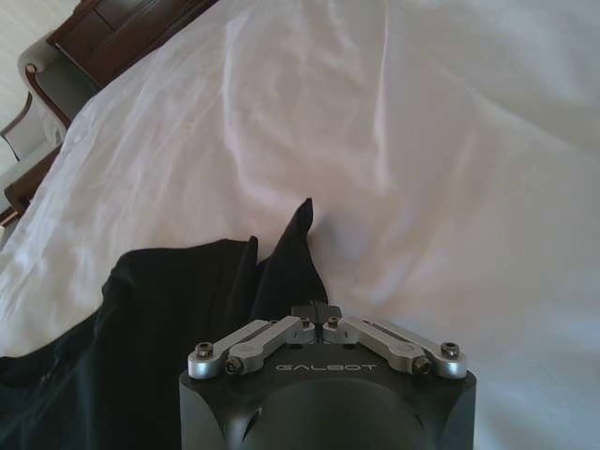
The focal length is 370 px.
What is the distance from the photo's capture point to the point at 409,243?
0.802 ft

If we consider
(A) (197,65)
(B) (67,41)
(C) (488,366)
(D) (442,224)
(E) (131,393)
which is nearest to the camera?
(C) (488,366)

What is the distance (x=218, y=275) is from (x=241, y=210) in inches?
3.05

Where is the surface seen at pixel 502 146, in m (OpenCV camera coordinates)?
(0.140, -0.055, 0.247)

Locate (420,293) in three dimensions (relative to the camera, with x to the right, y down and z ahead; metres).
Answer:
(0.073, 0.039, 0.215)

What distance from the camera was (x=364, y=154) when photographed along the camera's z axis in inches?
12.86

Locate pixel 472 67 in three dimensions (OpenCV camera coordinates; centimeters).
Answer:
(15.1, -13.6, 31.0)

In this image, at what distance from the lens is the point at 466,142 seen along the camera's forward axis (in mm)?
267

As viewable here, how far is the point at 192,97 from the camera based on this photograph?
66.1 cm

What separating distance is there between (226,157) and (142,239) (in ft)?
0.47

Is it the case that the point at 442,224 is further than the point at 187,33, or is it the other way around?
the point at 187,33

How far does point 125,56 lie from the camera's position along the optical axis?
2.55 m

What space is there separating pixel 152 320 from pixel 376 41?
0.39 meters

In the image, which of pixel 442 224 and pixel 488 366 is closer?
pixel 488 366

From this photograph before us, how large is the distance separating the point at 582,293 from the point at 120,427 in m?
0.30

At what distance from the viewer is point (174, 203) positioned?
17.90 inches

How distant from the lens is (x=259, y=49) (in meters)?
0.59

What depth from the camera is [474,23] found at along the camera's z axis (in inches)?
13.51

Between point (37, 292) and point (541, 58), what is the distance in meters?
0.63

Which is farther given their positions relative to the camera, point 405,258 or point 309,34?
point 309,34

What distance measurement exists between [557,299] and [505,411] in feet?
0.19

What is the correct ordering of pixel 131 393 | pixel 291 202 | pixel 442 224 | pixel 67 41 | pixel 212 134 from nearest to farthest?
pixel 442 224 → pixel 131 393 → pixel 291 202 → pixel 212 134 → pixel 67 41

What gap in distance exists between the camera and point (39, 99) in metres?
2.41
